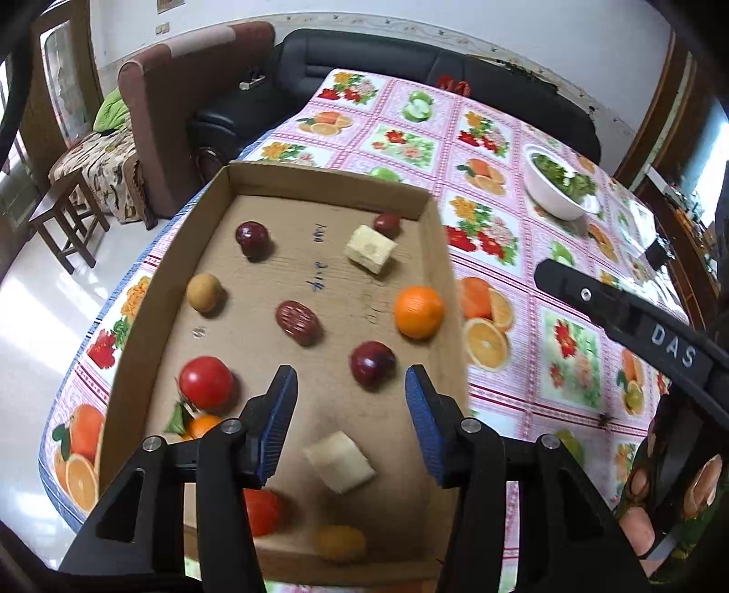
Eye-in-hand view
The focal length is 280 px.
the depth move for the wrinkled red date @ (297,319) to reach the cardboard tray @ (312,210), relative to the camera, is farther
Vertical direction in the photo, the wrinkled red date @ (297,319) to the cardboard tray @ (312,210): up.
